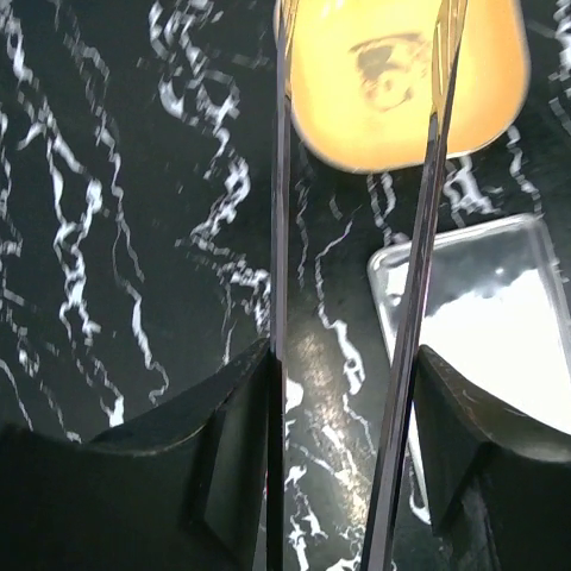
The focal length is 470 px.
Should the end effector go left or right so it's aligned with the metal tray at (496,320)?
Right
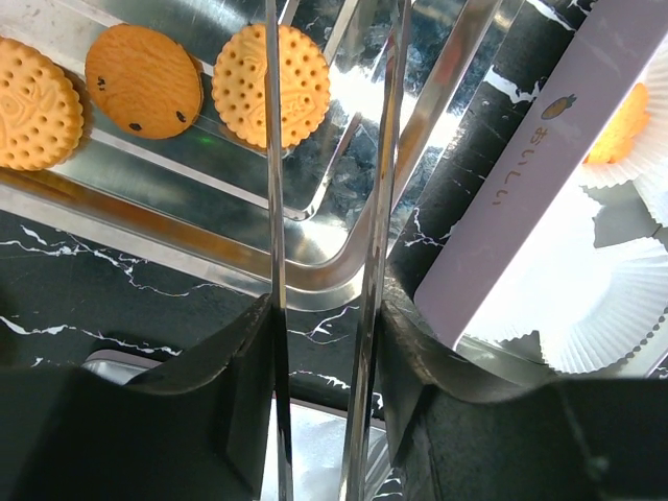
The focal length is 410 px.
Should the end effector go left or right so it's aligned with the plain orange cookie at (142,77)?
Left
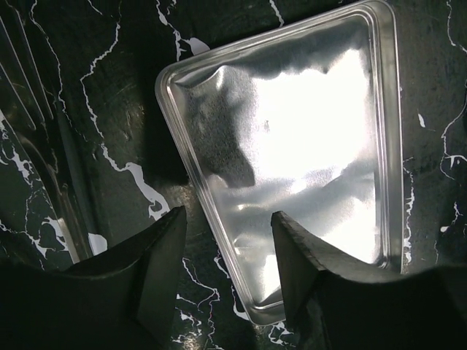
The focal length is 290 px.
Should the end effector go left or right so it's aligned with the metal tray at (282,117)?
Right
